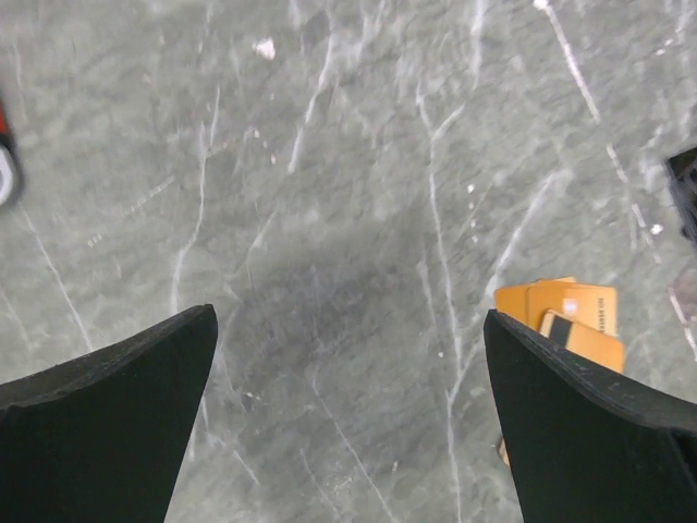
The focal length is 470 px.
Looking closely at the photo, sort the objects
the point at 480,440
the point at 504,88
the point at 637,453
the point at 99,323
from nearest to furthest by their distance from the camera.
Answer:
the point at 637,453 < the point at 99,323 < the point at 480,440 < the point at 504,88

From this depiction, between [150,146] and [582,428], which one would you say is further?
[150,146]

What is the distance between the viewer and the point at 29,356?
0.22m

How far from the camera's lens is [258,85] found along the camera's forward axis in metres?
0.25

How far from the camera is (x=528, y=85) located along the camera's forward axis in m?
0.28

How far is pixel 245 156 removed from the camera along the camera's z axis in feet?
0.81

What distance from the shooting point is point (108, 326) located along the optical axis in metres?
0.23

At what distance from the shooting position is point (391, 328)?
25.0cm

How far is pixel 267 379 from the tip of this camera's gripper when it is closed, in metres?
0.10

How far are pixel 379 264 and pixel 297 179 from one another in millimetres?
63

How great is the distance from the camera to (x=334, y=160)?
0.839 ft

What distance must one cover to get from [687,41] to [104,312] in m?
0.40

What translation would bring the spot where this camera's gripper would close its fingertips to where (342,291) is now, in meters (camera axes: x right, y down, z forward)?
(-0.003, -0.003, 0.098)

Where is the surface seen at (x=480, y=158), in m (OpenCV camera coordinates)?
(0.077, -0.060, 0.271)

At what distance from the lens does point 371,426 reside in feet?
0.80

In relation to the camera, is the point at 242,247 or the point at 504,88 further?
the point at 504,88

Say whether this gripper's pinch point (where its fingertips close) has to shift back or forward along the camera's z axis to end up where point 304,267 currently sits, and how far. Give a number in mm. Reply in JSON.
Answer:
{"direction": "forward", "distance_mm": 97}

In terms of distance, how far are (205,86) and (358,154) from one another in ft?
0.29

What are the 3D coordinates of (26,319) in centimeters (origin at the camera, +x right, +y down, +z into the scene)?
(-14.8, 2.7, 22.1)

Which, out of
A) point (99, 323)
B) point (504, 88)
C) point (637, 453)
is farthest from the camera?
point (504, 88)

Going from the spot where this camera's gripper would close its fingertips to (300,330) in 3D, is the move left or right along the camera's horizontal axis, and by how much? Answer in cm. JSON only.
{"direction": "left", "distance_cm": 2.5}

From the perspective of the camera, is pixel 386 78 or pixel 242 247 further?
pixel 386 78

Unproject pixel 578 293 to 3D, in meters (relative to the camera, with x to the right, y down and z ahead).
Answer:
(0.136, 0.019, 0.270)

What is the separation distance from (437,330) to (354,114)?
0.417 ft

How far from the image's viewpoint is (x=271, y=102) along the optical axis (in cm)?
25.3

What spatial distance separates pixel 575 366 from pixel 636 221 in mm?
237

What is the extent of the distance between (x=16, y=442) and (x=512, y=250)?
247 millimetres
